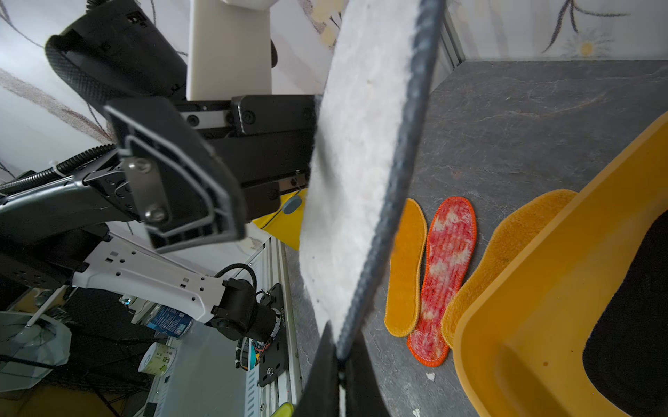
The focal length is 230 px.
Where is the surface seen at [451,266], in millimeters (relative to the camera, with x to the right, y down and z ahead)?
(167, 87, 347)

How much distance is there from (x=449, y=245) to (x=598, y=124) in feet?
0.841

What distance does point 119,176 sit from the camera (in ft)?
0.646

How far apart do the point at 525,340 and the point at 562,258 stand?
0.089 meters

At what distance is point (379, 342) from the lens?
1.194ft

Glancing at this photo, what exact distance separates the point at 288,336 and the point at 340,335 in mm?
468

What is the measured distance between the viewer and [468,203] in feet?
1.269

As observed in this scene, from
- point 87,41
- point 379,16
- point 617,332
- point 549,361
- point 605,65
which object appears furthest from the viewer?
point 605,65

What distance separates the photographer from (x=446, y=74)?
68.4 centimetres

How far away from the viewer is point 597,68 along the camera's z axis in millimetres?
379

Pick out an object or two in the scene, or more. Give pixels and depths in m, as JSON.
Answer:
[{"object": "red-orange insole", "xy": [446, 278], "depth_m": 0.343}]

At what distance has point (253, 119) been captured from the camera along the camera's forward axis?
127 millimetres

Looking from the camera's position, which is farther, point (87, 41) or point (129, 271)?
point (129, 271)

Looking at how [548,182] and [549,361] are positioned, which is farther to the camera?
[548,182]

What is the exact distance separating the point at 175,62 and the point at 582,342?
0.406 metres

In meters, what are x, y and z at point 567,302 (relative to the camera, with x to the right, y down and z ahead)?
(0.238, 0.097, 0.244)

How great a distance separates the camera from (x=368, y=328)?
1.277ft

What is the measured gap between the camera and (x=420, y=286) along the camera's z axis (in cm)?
37.1
